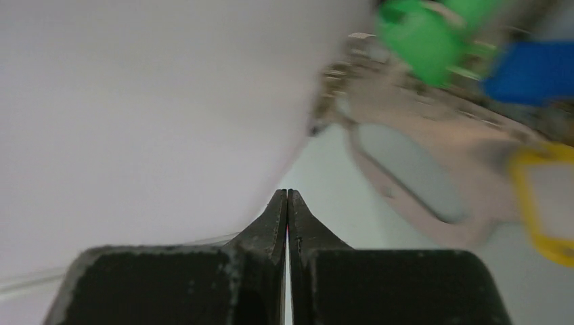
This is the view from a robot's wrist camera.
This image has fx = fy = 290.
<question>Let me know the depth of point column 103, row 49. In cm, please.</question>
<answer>15.7 cm</answer>
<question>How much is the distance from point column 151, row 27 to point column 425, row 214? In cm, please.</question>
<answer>18.5 cm</answer>
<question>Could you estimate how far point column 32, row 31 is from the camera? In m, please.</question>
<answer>0.138 m</answer>
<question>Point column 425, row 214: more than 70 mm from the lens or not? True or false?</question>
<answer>True</answer>
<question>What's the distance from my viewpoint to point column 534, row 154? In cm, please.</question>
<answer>11.6 cm</answer>
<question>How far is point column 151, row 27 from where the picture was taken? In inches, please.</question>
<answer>6.0 in</answer>
